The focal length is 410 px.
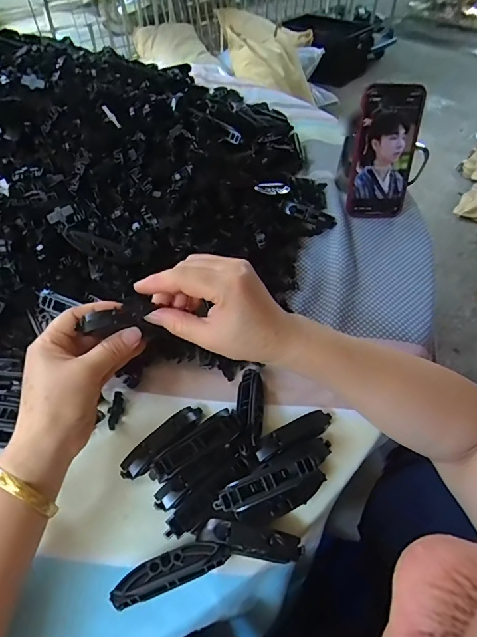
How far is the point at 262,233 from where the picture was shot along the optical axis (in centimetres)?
48.8

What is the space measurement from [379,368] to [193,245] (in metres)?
0.22

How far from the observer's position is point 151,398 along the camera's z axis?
0.38 m

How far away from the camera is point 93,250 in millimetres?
394

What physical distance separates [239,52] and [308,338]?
2.34 m

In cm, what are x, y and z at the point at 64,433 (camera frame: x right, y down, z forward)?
(-11.7, 7.7, 27.3)

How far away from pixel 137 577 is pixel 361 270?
15.15 inches

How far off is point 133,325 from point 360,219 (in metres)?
0.38

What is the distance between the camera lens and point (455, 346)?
1472 mm

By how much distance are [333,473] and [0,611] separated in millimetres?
239

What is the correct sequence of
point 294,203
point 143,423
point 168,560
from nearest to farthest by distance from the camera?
1. point 168,560
2. point 143,423
3. point 294,203

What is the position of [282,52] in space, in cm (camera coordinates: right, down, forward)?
(23.7, -142.2, 218.4)

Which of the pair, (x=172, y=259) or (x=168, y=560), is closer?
(x=168, y=560)

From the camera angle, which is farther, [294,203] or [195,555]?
[294,203]

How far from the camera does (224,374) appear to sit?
1.274 feet

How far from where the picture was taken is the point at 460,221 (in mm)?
2052

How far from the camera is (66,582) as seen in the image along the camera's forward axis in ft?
0.91

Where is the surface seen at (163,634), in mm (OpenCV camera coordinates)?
(-50, 210, 272)

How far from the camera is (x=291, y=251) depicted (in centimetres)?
50.4

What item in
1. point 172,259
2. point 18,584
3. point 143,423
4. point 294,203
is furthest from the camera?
point 294,203

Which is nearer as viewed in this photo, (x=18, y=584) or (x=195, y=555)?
(x=18, y=584)

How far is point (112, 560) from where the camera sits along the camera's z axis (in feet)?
0.96

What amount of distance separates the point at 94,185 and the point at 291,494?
0.35 metres
